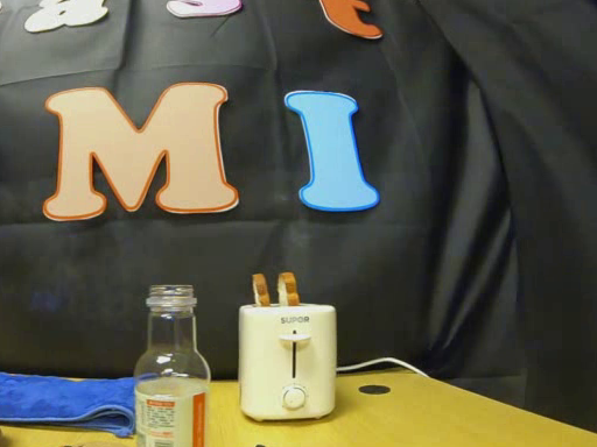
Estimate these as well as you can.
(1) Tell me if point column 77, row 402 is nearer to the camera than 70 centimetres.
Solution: yes
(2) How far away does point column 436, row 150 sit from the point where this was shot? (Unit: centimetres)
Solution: It's 82.9 centimetres away.
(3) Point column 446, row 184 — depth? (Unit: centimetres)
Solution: Depth: 81.6 centimetres.
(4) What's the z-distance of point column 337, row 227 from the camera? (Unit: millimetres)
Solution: The depth is 734 millimetres.
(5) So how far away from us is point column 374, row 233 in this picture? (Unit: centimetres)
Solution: 74.8 centimetres, roughly.
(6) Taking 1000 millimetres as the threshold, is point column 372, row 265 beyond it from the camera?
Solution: no
